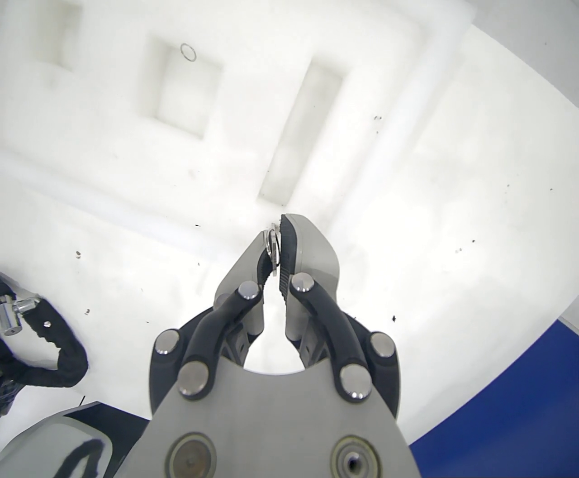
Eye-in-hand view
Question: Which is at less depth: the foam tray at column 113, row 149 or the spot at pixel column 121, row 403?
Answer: the foam tray at column 113, row 149

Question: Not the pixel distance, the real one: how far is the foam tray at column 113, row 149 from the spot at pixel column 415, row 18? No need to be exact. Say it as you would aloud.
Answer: two hundred thirty-one millimetres

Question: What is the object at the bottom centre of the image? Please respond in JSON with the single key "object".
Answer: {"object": "robotic gripper"}

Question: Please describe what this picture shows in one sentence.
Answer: A grey and black two-fingered gripper holds a small shiny metallic item near a white tray with rectangular recesses, one of which has a thin ring at its edge.

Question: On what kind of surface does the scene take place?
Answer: A bright white surface with dark specks

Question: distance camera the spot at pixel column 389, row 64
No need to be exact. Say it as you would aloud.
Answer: one hundred thirty-two millimetres

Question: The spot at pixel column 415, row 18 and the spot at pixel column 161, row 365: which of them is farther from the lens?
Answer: the spot at pixel column 415, row 18

